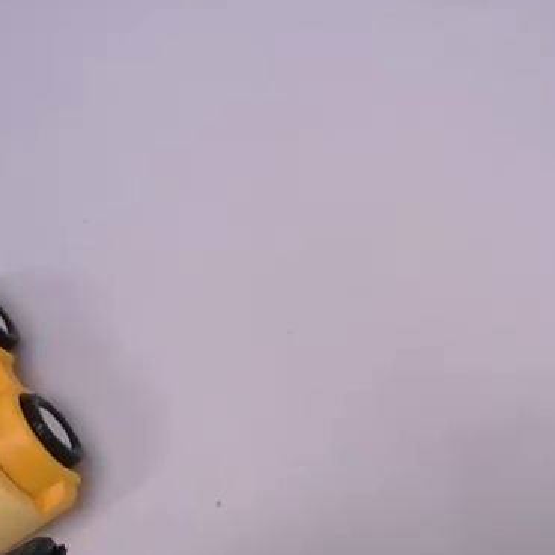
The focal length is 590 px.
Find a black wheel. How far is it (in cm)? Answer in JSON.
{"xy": [51, 429], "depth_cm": 18.1}
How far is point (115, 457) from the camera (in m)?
0.20
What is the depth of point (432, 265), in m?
0.22
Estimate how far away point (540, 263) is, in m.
0.22
